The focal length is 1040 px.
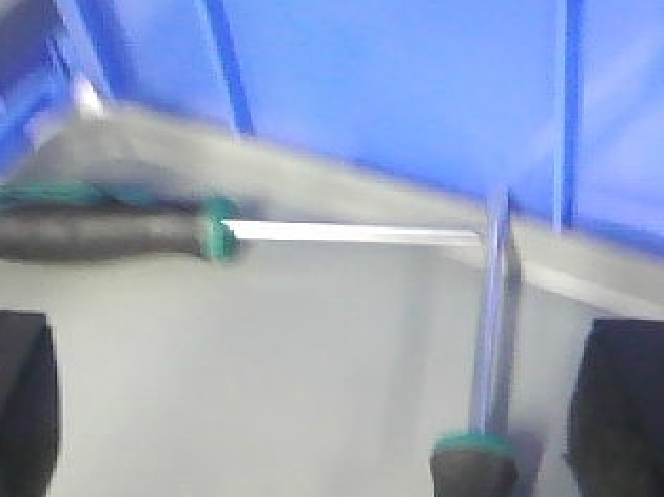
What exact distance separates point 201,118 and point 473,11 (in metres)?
0.159

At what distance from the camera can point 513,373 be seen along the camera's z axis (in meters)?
0.357

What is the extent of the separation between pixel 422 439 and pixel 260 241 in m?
0.106

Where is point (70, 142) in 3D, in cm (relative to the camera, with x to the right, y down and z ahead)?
(-11.3, -4.6, 45.1)

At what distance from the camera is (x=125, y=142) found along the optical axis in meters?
0.452

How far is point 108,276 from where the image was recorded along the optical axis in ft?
1.333

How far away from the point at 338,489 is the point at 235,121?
0.155 m

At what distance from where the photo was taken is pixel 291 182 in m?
0.418

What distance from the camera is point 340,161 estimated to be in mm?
416

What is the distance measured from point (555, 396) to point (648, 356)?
25.1 cm

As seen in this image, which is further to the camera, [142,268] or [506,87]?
[142,268]

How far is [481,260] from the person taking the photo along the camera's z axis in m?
0.385

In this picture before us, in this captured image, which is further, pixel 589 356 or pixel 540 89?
pixel 540 89

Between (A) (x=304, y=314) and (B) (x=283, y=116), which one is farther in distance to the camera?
(B) (x=283, y=116)

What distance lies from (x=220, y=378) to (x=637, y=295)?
0.146 m

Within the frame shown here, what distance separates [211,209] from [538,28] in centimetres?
14.3

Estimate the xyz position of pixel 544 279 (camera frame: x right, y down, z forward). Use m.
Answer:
(0.076, 0.010, 0.377)

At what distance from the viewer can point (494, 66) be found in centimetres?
33.5

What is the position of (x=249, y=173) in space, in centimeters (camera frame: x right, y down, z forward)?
(-3.4, -3.1, 42.7)

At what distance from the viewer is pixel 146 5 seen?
403 mm

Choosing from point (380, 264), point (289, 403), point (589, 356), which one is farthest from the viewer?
point (380, 264)

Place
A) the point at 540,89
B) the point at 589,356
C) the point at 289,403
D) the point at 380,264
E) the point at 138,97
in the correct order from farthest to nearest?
the point at 138,97 → the point at 380,264 → the point at 289,403 → the point at 540,89 → the point at 589,356

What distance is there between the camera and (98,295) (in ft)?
1.315
